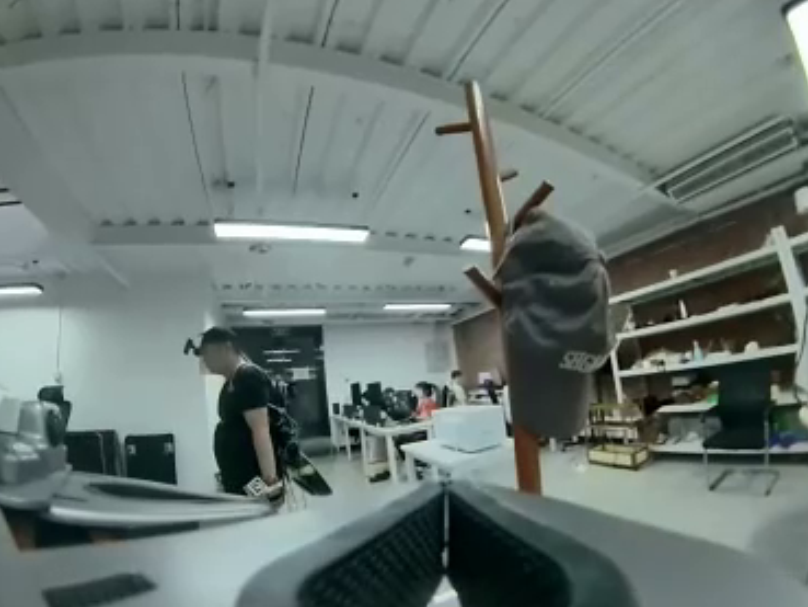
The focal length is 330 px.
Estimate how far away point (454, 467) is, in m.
1.814
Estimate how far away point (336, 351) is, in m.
5.141
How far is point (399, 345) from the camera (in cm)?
527.8
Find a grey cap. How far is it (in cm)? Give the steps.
Pixel: (555, 281)
Endpoints: (501, 329), (610, 317)
Apparent span = √((610 − 501)² + (329 − 317)²) = 110 px
Real span ≈ 12.4 cm
Depth = focal length × real span ÷ apparent span = 330 × 12.4 ÷ 110 = 37.2 cm
